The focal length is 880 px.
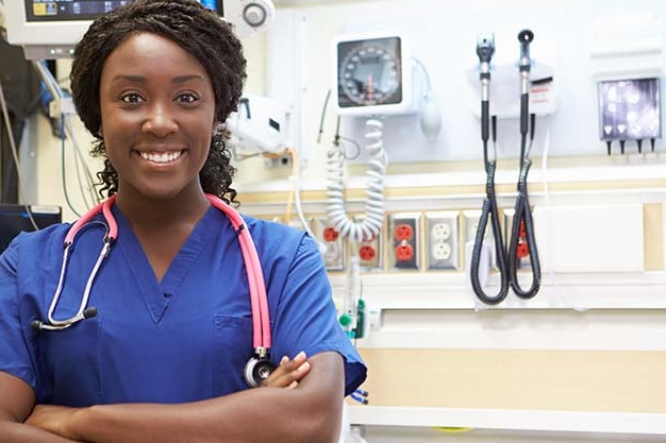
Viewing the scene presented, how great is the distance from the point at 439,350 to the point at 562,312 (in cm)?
31

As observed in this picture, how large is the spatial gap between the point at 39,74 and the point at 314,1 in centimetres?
77

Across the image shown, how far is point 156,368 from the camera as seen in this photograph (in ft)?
3.74

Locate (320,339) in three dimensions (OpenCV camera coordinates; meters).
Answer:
(-0.02, 0.16, 1.19)

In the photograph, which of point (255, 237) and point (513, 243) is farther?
point (513, 243)

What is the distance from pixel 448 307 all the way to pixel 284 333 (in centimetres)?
108

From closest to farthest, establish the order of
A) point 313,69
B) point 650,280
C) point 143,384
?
point 143,384 → point 650,280 → point 313,69

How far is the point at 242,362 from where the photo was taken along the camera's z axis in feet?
3.86

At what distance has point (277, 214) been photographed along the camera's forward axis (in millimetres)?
2357

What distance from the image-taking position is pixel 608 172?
7.02 ft

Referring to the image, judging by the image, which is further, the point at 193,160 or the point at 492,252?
the point at 492,252

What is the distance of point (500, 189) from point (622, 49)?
0.44 m

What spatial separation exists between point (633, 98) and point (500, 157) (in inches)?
13.8

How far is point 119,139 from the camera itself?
3.87 feet

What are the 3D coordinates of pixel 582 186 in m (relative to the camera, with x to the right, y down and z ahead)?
(0.60, -0.08, 2.14)

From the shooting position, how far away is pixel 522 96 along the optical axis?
2.15 m

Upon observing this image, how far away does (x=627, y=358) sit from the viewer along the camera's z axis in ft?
6.95

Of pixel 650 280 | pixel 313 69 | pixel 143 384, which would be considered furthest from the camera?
pixel 313 69

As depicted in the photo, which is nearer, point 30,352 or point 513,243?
point 30,352

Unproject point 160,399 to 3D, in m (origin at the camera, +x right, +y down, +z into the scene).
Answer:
(-0.22, 0.23, 1.13)

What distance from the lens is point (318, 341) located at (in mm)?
1183

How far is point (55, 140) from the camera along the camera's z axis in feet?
8.38

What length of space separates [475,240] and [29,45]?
1.14 m
